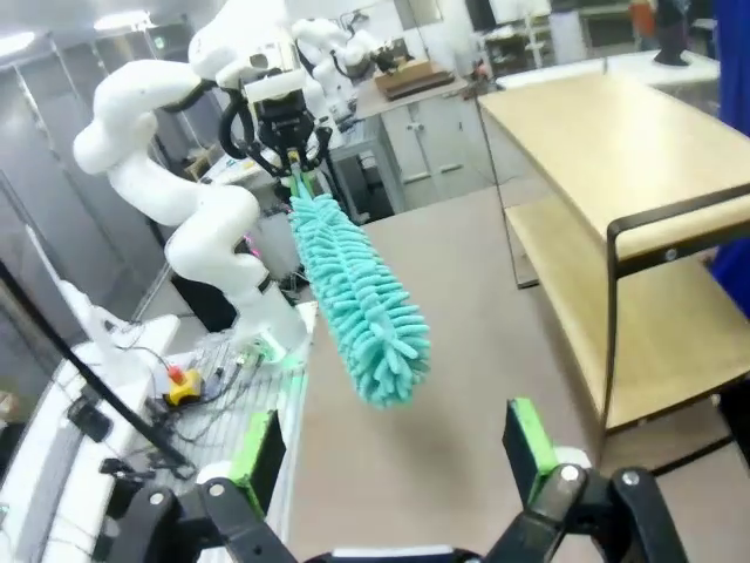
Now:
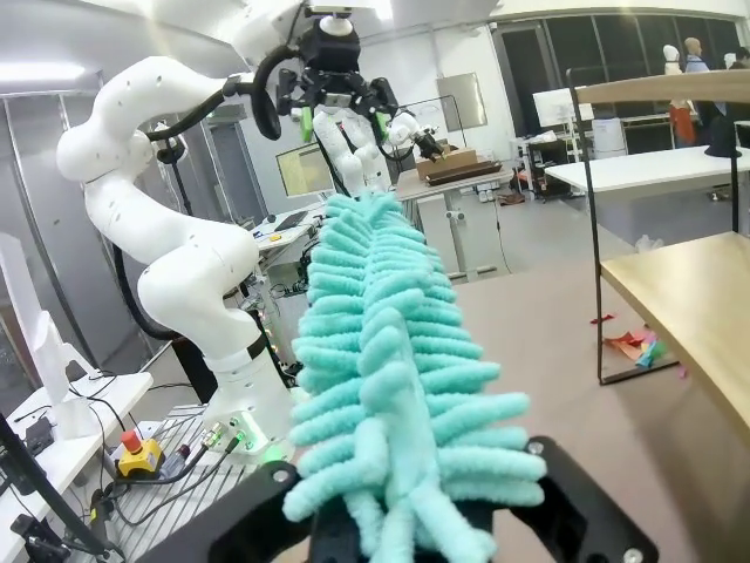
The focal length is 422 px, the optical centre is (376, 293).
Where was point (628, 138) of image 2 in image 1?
[591, 29]
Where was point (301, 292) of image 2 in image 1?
[280, 211]
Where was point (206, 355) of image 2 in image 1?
[228, 295]
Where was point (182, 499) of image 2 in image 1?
[228, 410]
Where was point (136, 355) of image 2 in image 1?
[133, 296]
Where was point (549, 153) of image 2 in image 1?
[507, 47]
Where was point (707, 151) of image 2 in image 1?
[656, 58]
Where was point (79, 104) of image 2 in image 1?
[33, 70]
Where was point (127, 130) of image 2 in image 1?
[131, 131]
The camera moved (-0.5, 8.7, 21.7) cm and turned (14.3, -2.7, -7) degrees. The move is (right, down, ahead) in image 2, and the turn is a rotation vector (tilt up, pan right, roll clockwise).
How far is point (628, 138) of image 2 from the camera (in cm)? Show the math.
Match in image 1: (591, 29)
Lens distortion: too large to triangulate
Depth by eye ≈ 516.4 cm
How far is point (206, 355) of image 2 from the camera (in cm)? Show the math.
Match in image 1: (228, 295)
Lens distortion: too large to triangulate
Depth by eye ≈ 69.6 cm
